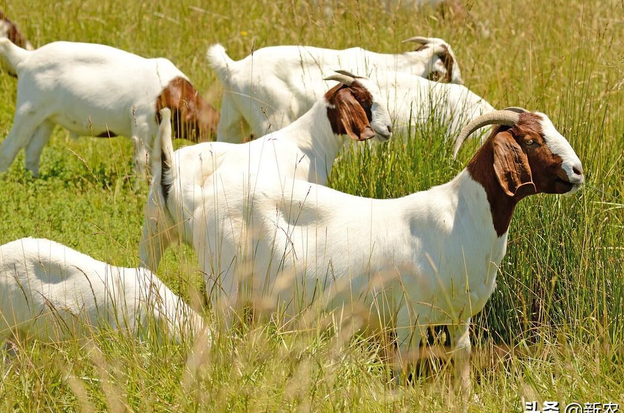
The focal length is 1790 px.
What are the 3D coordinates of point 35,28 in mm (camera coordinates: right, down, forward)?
(-3109, -1997, 20161)

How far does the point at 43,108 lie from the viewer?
14.6 m

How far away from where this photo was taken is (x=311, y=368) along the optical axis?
6.61m

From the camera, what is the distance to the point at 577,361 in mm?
7084

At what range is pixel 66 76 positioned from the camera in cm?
1444

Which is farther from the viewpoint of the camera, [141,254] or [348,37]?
[348,37]

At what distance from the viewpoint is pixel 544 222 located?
9161 mm

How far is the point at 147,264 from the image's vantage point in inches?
397

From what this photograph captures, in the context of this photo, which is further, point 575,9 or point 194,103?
point 575,9

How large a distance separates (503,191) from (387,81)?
524 cm

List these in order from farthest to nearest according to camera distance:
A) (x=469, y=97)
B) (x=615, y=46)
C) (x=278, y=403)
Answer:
1. (x=615, y=46)
2. (x=469, y=97)
3. (x=278, y=403)

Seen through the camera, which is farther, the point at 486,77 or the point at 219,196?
the point at 486,77

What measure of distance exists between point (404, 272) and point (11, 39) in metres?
10.1

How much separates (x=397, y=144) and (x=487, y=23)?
26.6 feet

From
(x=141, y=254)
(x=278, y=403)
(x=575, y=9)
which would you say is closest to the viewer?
(x=278, y=403)

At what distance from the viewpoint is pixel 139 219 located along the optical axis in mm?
13013

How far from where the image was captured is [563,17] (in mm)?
17857

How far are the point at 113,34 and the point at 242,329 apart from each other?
1312 cm

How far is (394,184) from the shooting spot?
10.7 m

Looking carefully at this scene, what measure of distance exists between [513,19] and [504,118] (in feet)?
33.1

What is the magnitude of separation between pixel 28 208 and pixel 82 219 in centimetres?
59

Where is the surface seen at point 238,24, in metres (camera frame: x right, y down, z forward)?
(-0.85, -2.09, 20.59)

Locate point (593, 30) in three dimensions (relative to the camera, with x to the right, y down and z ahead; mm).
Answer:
(2114, -1325, 13434)
